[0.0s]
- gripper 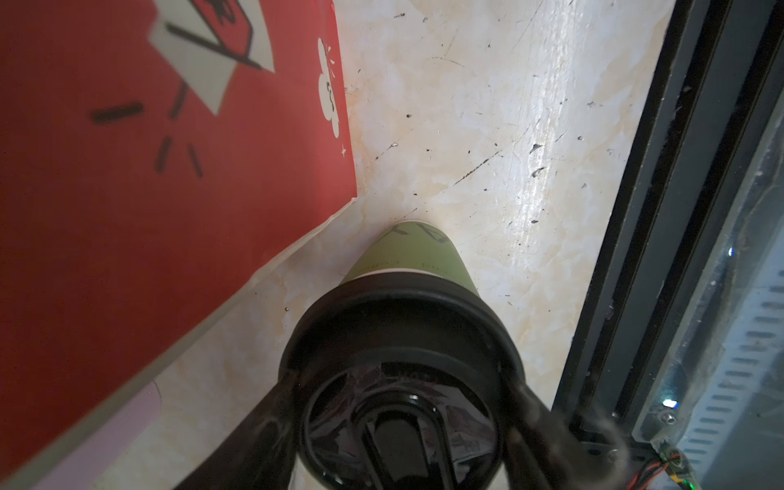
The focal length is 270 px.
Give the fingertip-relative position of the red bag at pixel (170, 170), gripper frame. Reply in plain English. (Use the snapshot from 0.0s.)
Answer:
3.8 cm left, 7.6 cm up and 1.5 cm back in the hand's frame.
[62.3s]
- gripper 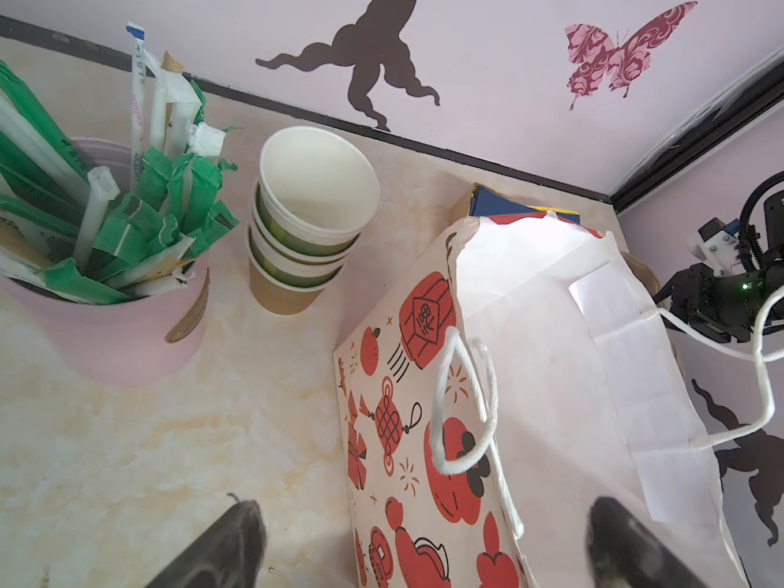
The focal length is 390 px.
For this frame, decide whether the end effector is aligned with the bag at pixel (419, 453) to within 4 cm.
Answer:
nope
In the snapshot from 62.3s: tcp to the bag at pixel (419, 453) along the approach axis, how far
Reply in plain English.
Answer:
Something like 12.3 cm.
